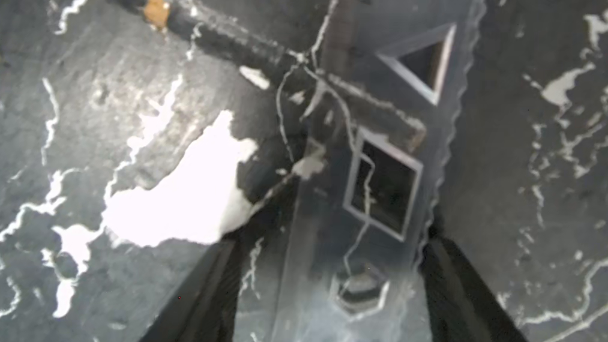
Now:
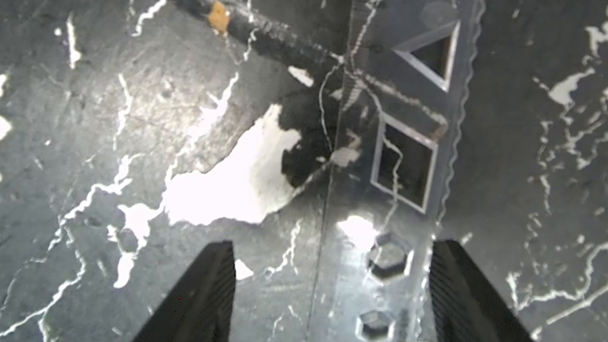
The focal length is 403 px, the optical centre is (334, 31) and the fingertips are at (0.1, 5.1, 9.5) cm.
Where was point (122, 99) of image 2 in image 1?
[49, 107]
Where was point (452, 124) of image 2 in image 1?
[439, 139]
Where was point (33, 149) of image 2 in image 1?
out of view
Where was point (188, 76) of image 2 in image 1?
[123, 79]
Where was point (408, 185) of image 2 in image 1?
[381, 198]
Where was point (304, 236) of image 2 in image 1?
[265, 258]
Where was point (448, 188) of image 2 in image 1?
[432, 213]
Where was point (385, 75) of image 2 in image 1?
[354, 77]
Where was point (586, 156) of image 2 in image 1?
[585, 163]
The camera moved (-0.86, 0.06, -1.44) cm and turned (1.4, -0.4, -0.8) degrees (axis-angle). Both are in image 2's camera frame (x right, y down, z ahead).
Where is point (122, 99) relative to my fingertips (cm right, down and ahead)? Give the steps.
Same point in image 1: (49, 107)
Lens distortion: small
Without the rotation = (49, 107) rotated by (-1.4, 0.4, 0.8) degrees = (51, 113)
Disparity in x = 51 − 122 = -71 px
Pixels from centre = 51 − 334 = -283 px
Depth = (focal length × move right − pixels from centre × move ahead) / disparity = (403 × (-0.86) − (-283) × (-1.44)) / (-71) = (-346.58 − 407.52) / (-71) = -754.1 / (-71) = 10.6 cm
Right of the camera = (x − centre x) × depth / focal length = (122 − 334) × 10.6 / 403 = -5.6 cm
Down from the camera = (y − centre y) × depth / focal length = (99 − 31) × 10.6 / 403 = 1.8 cm
From the fingertips = (right, down, depth) − fingertips = (-5.6, 1.8, 10.6) − (0.1, 5.1, 9.5) = (-5.7, -3.3, 1.1) cm
Is that point where the fingertips would close? no
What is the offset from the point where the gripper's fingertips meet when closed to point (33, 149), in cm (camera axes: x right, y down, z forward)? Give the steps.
Same point in image 1: out of view, so can't triangulate
Estimated depth ≈ 10.7 cm
Right of the camera ≈ -8.0 cm
Down from the camera ≈ 2.9 cm
From the fingertips = (right, down, depth) − fingertips = (-8.0, 2.9, 10.7) − (0.1, 5.1, 9.5) = (-8.1, -2.2, 1.2) cm
Is that point where the fingertips would close? no
